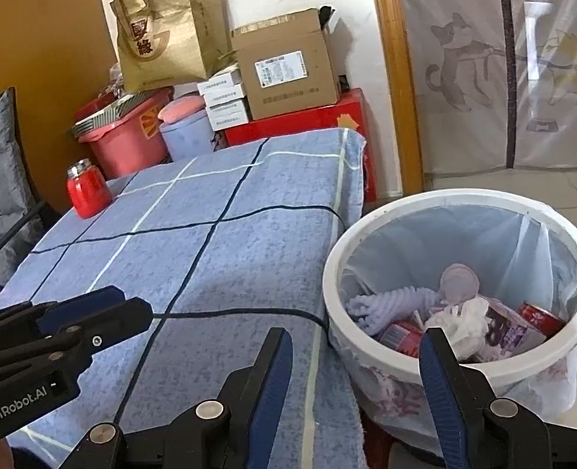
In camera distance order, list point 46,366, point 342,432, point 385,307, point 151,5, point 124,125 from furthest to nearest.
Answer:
1. point 124,125
2. point 151,5
3. point 385,307
4. point 342,432
5. point 46,366

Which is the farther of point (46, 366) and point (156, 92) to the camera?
point (156, 92)

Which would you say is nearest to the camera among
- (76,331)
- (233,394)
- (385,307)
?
(233,394)

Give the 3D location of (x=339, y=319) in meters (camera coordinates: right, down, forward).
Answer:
(0.037, 0.064, 0.274)

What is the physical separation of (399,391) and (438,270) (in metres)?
0.197

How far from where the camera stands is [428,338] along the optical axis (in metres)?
0.104

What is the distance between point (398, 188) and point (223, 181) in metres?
0.789

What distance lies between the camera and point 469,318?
0.265 metres

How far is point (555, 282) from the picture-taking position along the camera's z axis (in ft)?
0.948

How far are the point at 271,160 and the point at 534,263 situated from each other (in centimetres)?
39.9

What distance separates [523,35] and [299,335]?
1349 millimetres

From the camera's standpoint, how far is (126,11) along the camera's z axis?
0.799m

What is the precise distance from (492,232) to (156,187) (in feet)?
1.828

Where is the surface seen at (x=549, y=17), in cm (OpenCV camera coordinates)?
(89.2, -80.8, 91.5)

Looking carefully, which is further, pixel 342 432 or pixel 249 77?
pixel 249 77

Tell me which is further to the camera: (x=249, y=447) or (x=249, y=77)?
(x=249, y=77)

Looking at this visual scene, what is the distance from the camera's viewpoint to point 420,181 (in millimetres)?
1174

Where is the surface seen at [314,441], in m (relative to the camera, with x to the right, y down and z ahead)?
(0.012, 0.134, 0.214)

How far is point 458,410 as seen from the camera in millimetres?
72

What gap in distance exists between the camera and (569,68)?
3.256 feet

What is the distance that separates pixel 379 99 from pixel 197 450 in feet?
3.704

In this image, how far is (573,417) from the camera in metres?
0.521

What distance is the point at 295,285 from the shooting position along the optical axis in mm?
326
